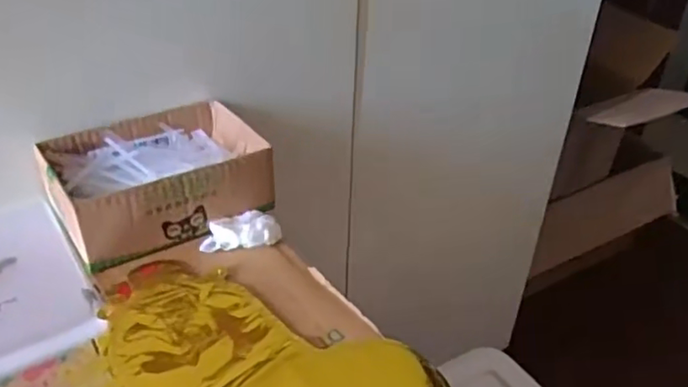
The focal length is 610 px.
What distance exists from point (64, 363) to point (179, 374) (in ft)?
0.28

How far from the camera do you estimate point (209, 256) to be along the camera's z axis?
1.766 feet

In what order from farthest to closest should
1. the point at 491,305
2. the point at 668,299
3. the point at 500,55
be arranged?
the point at 668,299 > the point at 491,305 > the point at 500,55

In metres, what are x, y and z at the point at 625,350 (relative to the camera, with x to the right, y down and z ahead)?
(0.795, 0.443, 1.725)

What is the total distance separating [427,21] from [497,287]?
52.9 cm

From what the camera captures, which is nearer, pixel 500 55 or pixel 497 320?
pixel 500 55

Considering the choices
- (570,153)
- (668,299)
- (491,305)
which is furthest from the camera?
(668,299)

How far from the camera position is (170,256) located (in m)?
0.54

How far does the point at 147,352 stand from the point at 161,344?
1.2cm

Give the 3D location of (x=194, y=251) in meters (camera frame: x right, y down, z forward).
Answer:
(-0.133, 0.052, 0.542)

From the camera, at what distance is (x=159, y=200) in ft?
1.71

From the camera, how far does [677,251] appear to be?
166.4 cm

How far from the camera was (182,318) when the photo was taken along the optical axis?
46.7 centimetres

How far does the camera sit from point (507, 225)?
1159mm

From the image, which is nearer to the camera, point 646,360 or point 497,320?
point 497,320

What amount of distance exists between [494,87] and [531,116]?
8.4 centimetres

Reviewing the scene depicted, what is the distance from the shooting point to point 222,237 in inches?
21.65

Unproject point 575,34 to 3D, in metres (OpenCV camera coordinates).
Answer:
(0.383, -0.263, 1.009)

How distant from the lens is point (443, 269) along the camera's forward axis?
1.17m

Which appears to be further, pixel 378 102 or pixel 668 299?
pixel 668 299

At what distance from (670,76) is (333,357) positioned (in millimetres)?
2595

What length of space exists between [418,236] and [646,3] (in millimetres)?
1110

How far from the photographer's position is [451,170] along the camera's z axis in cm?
112.6
